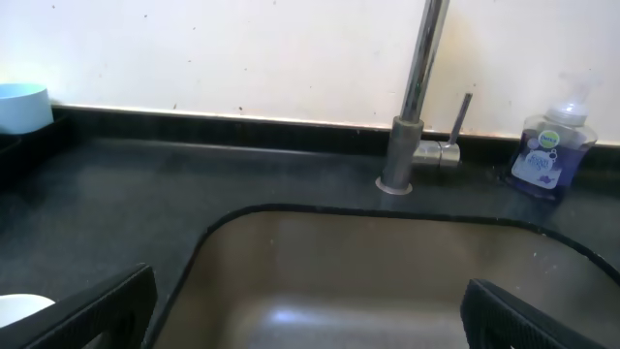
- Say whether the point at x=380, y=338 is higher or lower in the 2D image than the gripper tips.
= Lower
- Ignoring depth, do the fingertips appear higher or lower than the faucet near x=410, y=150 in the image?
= Lower
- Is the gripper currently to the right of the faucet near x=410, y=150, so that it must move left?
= No
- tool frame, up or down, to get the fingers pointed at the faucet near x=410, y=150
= down
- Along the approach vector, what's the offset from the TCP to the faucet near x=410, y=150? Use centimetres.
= 29.0
